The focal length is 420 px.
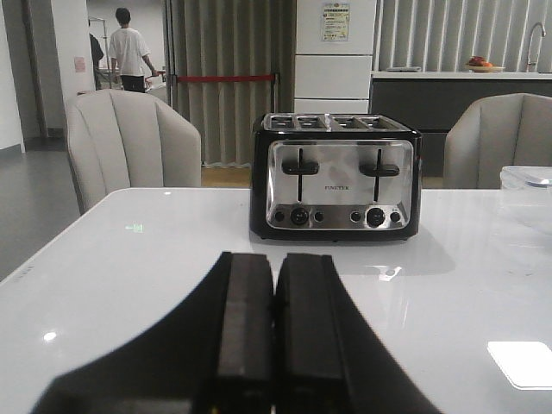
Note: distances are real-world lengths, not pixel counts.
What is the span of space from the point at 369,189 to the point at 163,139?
1.142m

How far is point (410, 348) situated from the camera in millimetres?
422

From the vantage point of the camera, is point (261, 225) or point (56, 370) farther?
point (261, 225)

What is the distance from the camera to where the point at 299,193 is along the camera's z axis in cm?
63.6

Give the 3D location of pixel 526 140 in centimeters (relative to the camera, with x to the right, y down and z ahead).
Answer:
(93.5, -17.8, 159.6)

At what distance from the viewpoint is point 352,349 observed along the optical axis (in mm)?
77

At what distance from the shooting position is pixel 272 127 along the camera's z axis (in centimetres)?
67.8

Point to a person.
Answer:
(132, 51)

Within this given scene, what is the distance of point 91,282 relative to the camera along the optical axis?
54.0cm

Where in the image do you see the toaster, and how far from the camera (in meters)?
[335,177], 0.629 meters

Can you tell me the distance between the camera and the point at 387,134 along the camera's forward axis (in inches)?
24.30

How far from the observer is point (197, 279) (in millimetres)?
550

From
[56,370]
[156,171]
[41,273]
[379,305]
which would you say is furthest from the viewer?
[156,171]

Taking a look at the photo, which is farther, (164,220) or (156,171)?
(156,171)

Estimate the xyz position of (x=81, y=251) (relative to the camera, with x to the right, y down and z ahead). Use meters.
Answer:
(-0.288, 0.094, 0.629)

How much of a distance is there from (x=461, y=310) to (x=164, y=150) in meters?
1.325

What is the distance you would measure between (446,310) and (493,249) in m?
0.215

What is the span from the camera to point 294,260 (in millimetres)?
112

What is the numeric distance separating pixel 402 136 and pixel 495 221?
0.947 feet
